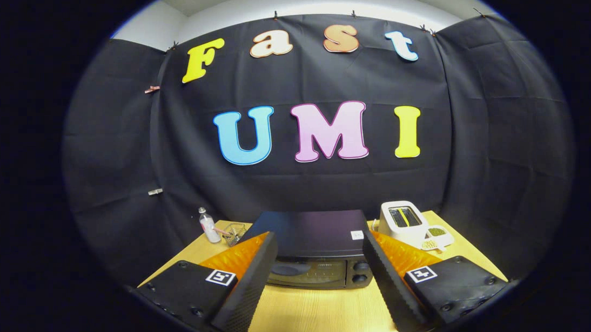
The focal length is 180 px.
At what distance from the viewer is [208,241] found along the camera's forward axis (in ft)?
2.144

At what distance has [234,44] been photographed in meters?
0.786

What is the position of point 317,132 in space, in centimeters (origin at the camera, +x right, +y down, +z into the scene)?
(10.6, -19.0, 85.6)

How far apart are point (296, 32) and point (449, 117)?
109.7 cm

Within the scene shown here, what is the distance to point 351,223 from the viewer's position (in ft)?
1.398

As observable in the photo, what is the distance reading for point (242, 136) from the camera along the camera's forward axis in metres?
0.897

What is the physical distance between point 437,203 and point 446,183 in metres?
0.168

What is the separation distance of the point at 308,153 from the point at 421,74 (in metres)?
0.871

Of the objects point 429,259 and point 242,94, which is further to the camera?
point 242,94

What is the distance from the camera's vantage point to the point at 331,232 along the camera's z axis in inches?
15.59

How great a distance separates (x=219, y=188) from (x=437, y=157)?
1.295 metres

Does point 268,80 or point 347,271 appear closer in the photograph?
point 347,271

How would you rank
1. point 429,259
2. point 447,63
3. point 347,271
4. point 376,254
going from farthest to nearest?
point 447,63, point 347,271, point 376,254, point 429,259

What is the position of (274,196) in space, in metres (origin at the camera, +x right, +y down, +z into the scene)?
(-0.113, 0.185, 0.930)

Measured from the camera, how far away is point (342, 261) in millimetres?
305

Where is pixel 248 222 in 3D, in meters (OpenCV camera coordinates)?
(-0.283, 0.373, 0.962)

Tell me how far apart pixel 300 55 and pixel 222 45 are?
54.5 cm

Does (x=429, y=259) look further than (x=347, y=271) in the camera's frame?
No

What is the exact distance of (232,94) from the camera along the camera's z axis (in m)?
0.856

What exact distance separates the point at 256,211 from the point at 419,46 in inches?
61.92

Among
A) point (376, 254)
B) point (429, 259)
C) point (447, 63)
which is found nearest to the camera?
point (429, 259)

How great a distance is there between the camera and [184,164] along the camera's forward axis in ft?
2.996

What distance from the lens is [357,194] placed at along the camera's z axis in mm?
892
